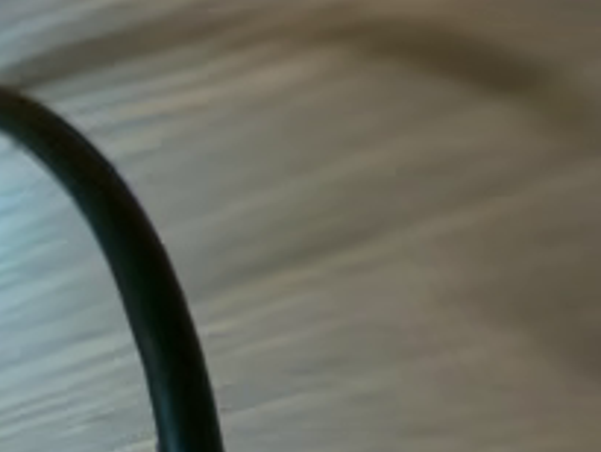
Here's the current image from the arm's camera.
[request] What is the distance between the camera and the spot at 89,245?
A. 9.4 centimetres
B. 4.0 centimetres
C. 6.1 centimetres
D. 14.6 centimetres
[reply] D
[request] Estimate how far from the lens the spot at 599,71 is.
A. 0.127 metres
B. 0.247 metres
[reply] A
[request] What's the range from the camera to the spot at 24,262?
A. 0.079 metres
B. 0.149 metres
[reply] B
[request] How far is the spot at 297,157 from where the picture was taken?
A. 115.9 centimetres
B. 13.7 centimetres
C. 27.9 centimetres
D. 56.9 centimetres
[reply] B
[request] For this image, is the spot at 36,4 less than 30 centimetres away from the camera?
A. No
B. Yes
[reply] B
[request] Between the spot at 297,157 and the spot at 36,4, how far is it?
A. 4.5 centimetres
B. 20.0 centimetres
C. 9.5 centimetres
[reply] A
